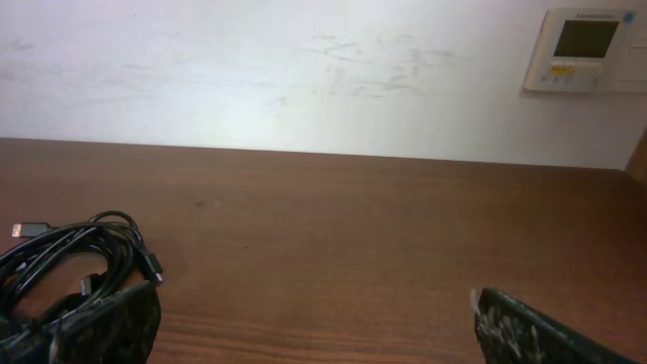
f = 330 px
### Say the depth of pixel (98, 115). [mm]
622 millimetres

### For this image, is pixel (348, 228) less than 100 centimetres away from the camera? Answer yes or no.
yes

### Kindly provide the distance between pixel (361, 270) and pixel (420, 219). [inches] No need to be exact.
5 inches

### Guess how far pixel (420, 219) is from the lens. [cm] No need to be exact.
45 centimetres

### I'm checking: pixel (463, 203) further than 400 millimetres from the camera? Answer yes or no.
yes

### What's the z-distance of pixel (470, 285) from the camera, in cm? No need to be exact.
34 centimetres

